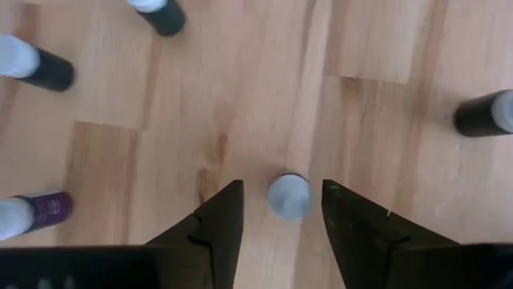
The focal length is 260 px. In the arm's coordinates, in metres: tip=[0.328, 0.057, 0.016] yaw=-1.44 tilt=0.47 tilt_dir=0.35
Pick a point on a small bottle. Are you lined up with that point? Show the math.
Small bottle: pixel (29, 63)
Where the gripper would land: (283, 189)
Offset right in the image ≈ -0.117 m
Offset up in the image ≈ 0.057 m
Image right, in the arm's axes = (cos(yaw), sin(yaw)) = (cos(-1.44), sin(-1.44)) = (0.130, -0.991)
Image up, in the arm's axes = (-sin(yaw), cos(yaw)) = (0.991, 0.130)
Move = offset right × image right + offset up × image up = -0.117 × (0.130, -0.991) + 0.057 × (0.991, 0.130) = (0.041, 0.123) m
Goal = tip + move = (0.328, 0.057) + (0.041, 0.123) = (0.369, 0.180) m
Length of the move = √(0.041² + 0.123²) = 0.130 m
Lined up (within 0.02 m)? 0.130 ≥ 0.02, so no
